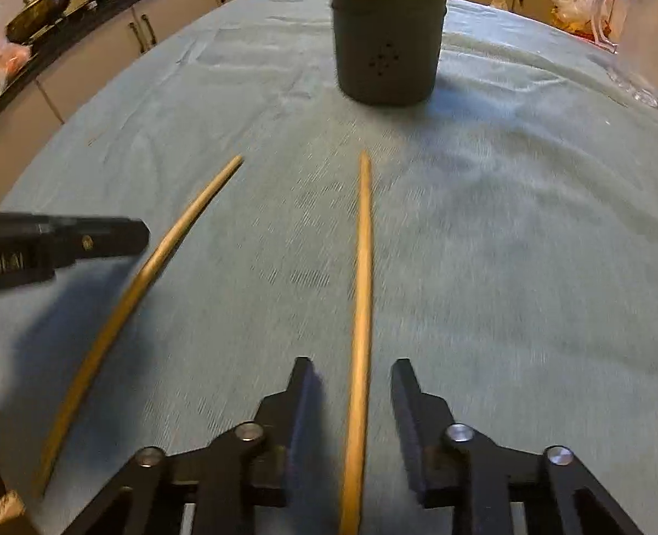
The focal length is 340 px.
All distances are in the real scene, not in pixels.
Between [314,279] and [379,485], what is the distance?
9.3 centimetres

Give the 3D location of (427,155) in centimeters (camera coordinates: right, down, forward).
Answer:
(5.8, -6.7, 18.5)

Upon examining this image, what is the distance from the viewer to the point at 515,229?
0.508ft

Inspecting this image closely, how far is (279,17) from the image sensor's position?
340 mm

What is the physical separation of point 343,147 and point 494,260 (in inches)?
4.31

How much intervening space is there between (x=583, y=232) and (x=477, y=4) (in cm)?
41.7

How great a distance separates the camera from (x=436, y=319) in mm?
137

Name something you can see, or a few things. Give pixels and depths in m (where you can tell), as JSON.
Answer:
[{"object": "clear pitcher", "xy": [636, 39]}, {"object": "dark perforated utensil holder", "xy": [386, 39], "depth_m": 0.166}]

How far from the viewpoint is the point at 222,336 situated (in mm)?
144

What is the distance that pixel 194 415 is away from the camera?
0.13m

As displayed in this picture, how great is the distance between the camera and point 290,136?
205 mm

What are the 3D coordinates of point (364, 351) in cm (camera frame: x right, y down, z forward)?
(1.4, 3.4, 13.2)

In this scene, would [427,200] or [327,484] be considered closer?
[327,484]

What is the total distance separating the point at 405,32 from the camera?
0.16 meters

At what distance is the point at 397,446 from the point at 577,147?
0.23 metres

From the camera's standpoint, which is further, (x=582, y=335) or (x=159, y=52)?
(x=159, y=52)

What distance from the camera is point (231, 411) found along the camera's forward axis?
0.418ft

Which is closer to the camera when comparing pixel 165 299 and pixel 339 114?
pixel 165 299
